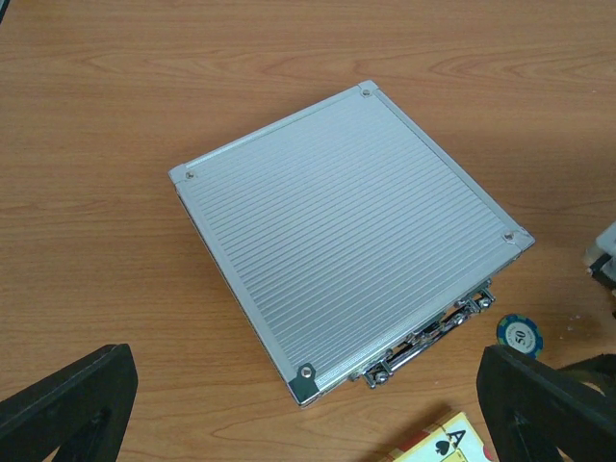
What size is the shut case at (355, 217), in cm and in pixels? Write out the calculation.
Real size ≈ 21.5 cm
Opposite edges: (295, 113), (429, 345)
Size in pixels = √((429 − 295)² + (345 − 113)²) = 268 px
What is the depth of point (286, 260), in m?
0.27
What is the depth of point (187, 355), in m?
0.31
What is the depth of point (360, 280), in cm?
25.9
